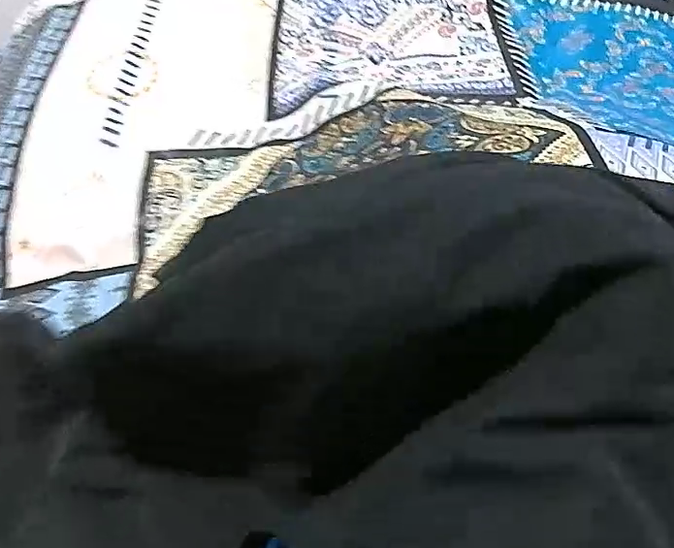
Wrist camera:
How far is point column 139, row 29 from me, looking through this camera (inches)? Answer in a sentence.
Seen from the camera, point column 139, row 29 lies at a depth of 16in.

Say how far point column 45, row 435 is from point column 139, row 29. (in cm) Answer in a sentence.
The actual distance between point column 45, row 435 and point column 139, row 29 is close to 36cm.

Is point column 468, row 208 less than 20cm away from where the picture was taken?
Yes

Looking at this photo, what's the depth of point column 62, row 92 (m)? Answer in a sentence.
Seen from the camera, point column 62, row 92 lies at a depth of 0.38m.

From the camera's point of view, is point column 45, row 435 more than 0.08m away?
Yes

